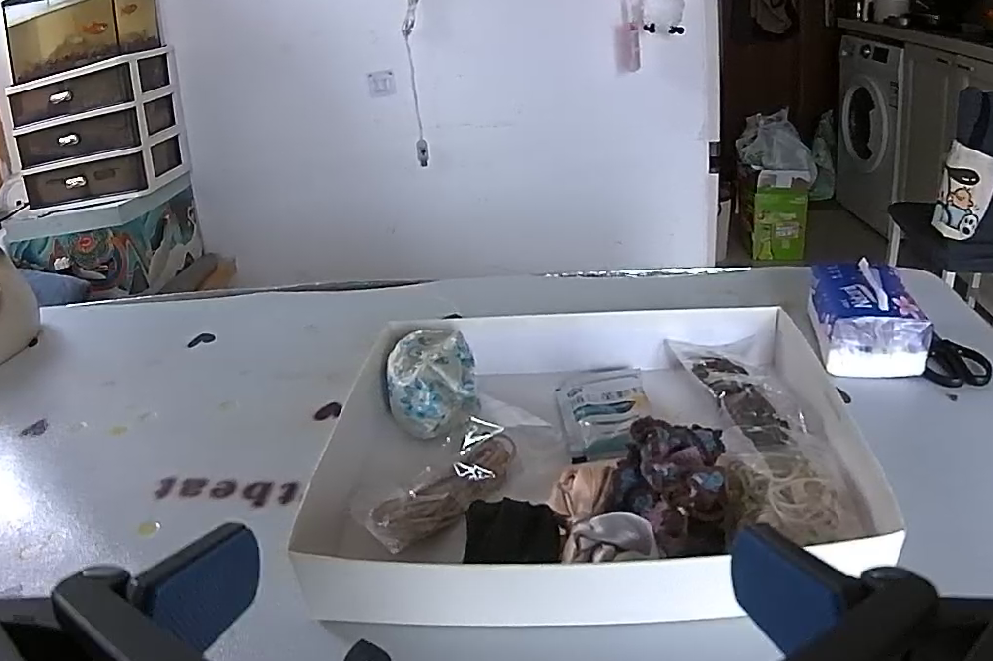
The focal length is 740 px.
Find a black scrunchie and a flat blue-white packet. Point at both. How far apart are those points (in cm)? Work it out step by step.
Black scrunchie: at (513, 532), depth ≈ 39.7 cm
Flat blue-white packet: at (599, 414), depth ≈ 51.3 cm
Offset across the image ≈ 8.3 cm
Depth offset = 51.3 − 39.7 = 11.6 cm
Total distance = √(offset across the image² + depth offset²) = √(8.3² + 11.6²) = 14.3 cm
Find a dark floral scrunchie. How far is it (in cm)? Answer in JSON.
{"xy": [668, 473], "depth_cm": 37.3}
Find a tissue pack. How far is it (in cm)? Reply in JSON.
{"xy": [870, 321], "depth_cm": 52.4}
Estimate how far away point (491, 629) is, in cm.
36.5
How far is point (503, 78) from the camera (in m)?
1.419
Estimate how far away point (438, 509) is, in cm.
44.3
